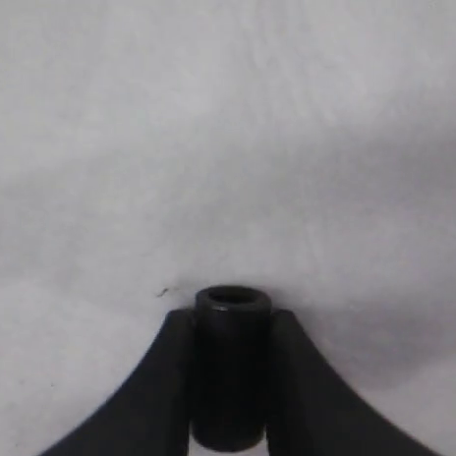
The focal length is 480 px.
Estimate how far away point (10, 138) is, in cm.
12.3
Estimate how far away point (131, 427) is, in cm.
6.9
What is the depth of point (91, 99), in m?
0.121
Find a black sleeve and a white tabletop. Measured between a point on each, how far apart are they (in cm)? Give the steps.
Black sleeve: pixel (231, 379), depth ≈ 10.7 cm
White tabletop: pixel (225, 138), depth ≈ 12.1 cm
Offset across the image ≈ 5.6 cm
Depth offset = 12.1 - 10.7 = 1.4 cm
Straight-line distance = sqrt(offset across the image^2 + depth offset^2) = sqrt(5.6^2 + 1.4^2) = 5.8 cm
